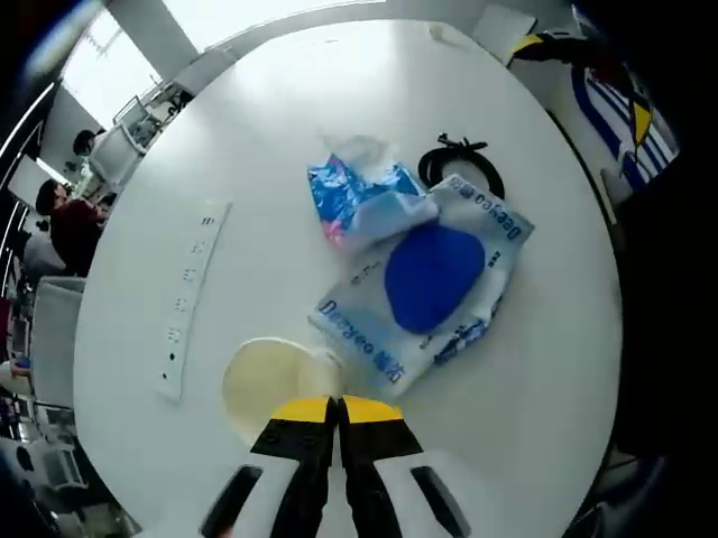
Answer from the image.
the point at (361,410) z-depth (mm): 90
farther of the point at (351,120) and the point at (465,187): point at (351,120)
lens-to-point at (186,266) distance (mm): 317
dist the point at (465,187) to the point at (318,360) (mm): 215
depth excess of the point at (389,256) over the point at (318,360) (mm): 108
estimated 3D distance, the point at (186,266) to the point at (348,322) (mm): 288
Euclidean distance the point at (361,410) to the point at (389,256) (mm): 155
